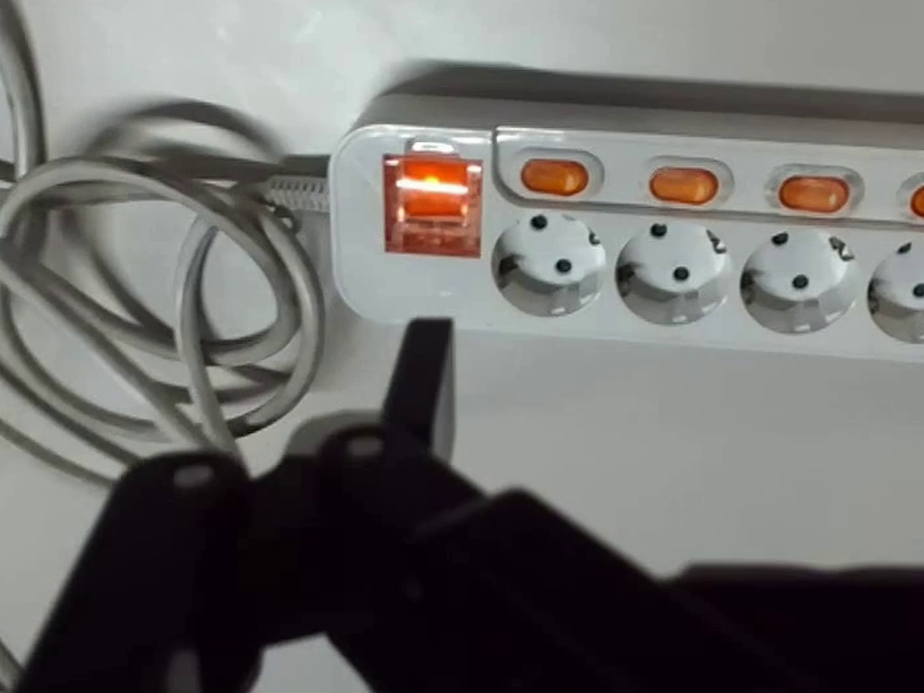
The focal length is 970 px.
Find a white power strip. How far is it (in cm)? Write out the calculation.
Position in the image: (682, 228)
Edges: (809, 353), (824, 121)
Apparent span = √((824 − 809)² + (353 − 121)²) = 232 px
Actual span ≈ 8.1 cm
Distance from the camera = focal length × actual span / apparent span = 970 × 8.1 / 232 = 33.9 cm
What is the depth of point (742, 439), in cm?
39.9
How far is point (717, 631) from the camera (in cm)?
7.7
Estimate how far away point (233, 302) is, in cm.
38.3
